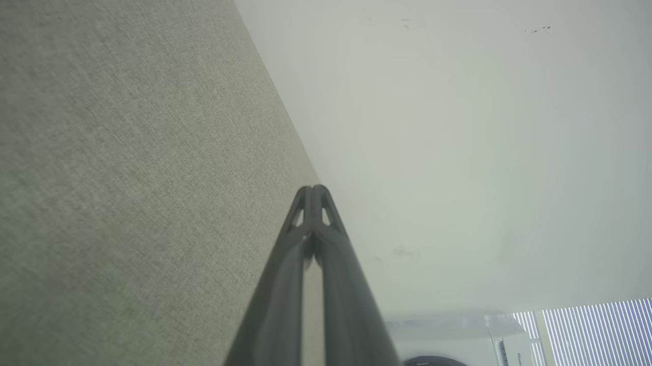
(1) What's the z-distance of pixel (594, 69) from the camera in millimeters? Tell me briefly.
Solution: It's roughly 537mm from the lens.
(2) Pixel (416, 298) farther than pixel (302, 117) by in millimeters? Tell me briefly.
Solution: by 437mm
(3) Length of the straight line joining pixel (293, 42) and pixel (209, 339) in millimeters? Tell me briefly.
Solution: roughly 554mm
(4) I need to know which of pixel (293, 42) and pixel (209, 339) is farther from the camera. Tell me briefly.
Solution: Pixel (293, 42) is further away.
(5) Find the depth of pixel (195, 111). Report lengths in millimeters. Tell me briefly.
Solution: It's 210mm away.
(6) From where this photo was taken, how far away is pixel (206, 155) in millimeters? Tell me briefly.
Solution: About 210mm.
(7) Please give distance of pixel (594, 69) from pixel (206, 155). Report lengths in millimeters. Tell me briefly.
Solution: Best guess: 823mm.
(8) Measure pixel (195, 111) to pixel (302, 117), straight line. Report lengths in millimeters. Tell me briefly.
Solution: It's about 450mm.
